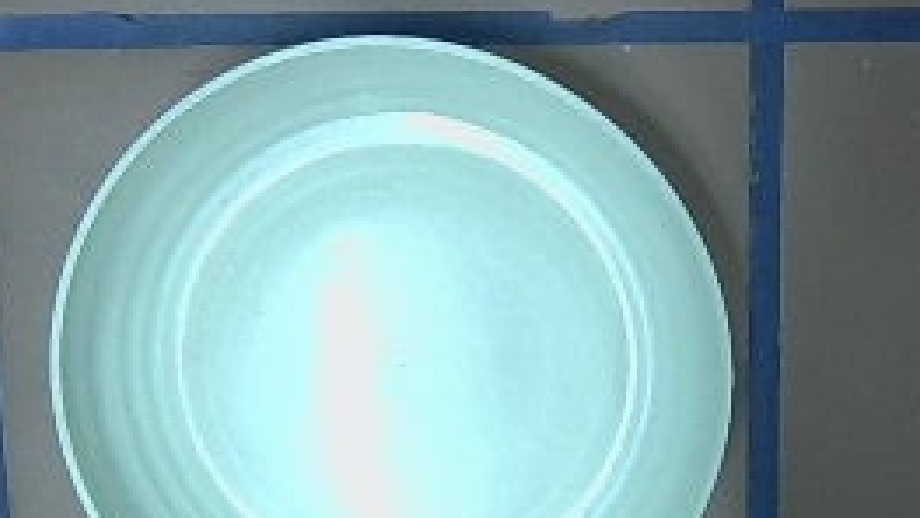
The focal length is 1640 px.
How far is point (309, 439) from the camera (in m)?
0.499
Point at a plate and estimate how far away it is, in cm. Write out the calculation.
Pixel: (393, 348)
Opposite edges: (50, 371), (729, 371)
Span in pixels = 729 - 50 = 679 px
Actual span ≈ 19.8 cm
Distance from the camera = focal length · actual span / span in pixels = 1640 · 19.8 / 679 = 47.8 cm
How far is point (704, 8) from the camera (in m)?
0.482
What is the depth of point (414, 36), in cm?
48.2
